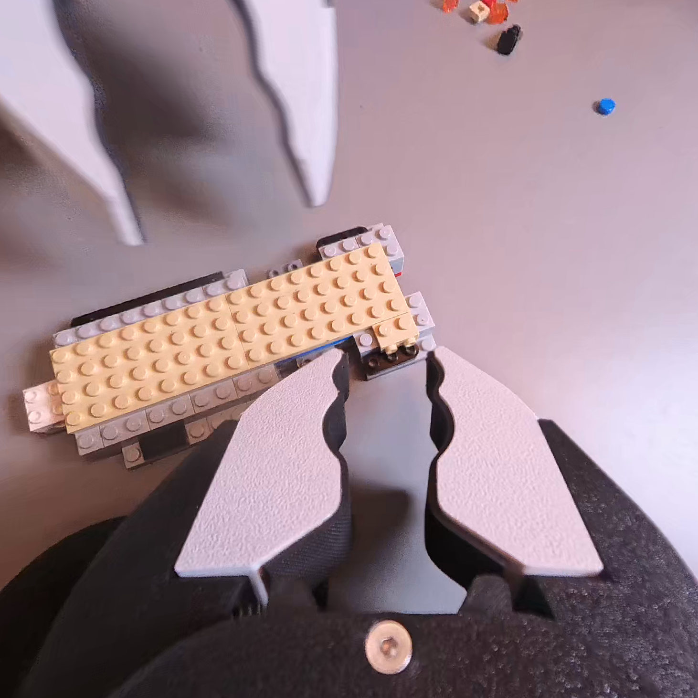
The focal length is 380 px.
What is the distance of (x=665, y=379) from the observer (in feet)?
0.512

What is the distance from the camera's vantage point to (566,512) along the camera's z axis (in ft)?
0.215

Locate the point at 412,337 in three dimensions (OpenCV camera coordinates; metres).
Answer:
(0.026, -0.004, 0.150)

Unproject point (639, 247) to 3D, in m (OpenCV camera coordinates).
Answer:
(0.141, -0.049, 0.176)

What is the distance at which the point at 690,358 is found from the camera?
0.519 ft

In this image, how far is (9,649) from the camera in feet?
0.411

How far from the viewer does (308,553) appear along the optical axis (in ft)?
0.218

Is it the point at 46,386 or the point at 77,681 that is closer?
the point at 77,681

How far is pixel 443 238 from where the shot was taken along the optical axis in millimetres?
182

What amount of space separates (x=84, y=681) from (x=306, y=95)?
145 millimetres

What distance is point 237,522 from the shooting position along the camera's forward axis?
0.229ft

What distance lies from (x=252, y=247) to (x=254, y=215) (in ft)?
0.055

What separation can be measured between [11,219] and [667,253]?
0.991 feet

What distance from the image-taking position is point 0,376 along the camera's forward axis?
17.1cm

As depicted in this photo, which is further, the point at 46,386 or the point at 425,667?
the point at 46,386

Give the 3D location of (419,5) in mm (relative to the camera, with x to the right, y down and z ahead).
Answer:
(41, -187, 223)

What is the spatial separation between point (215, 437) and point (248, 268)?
0.107 m

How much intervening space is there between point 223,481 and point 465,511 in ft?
0.158

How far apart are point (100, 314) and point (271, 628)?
0.515ft

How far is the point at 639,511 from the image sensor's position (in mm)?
64
